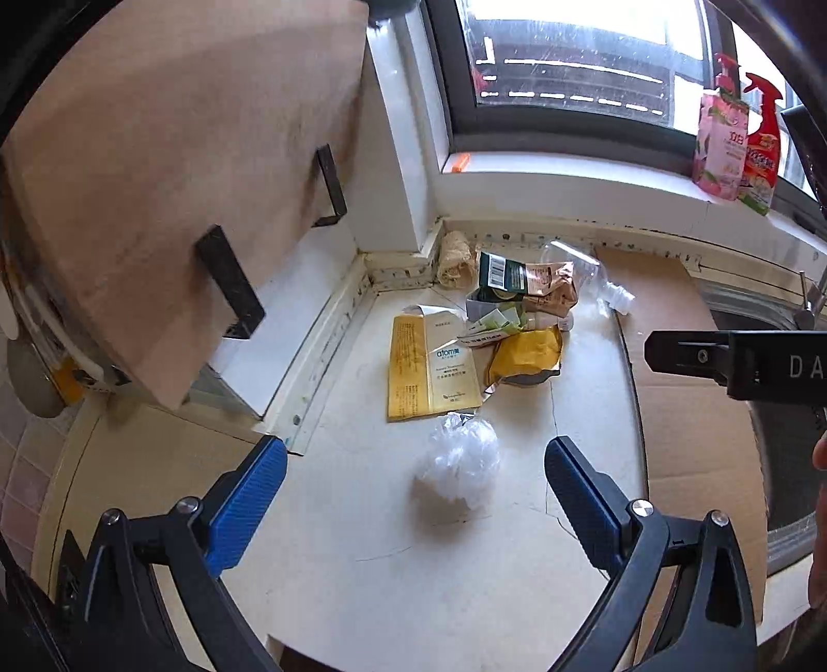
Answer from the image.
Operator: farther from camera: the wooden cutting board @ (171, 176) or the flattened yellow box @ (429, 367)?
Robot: The flattened yellow box is further away.
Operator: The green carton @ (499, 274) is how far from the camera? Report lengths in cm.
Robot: 29.7 cm from the camera.
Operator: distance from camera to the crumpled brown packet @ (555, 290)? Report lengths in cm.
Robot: Somewhere near 29.2 cm.
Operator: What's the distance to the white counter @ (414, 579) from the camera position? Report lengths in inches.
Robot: That's 7.8 in.
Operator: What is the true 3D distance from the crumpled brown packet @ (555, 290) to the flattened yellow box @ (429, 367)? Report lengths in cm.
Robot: 15.0 cm or so.
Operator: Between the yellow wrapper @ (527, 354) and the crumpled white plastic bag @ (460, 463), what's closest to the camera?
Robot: Closer: the crumpled white plastic bag
